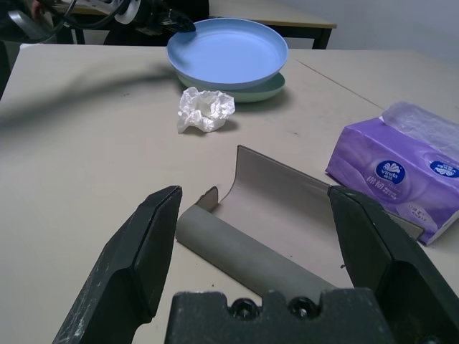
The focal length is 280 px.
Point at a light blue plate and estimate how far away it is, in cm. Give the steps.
Location: (230, 54)
Opposite edges: (167, 54), (287, 54)
Apparent size = 287 - 167 = 120 px
Physical size ≈ 19.7 cm
Depth = focal length · physical size / apparent size = 280 · 19.7 / 120 = 46.0 cm
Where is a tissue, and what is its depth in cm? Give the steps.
Location: (204, 110)
Opposite edges: (179, 110), (234, 110)
Apparent size = 234 - 179 = 55 px
Physical size ≈ 7.0 cm
Depth = focal length · physical size / apparent size = 280 · 7.0 / 55 = 35.6 cm
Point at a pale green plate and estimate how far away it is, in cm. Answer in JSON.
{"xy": [260, 92], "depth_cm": 43.5}
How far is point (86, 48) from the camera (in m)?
0.58
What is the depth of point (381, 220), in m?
0.09
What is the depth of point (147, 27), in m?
0.45
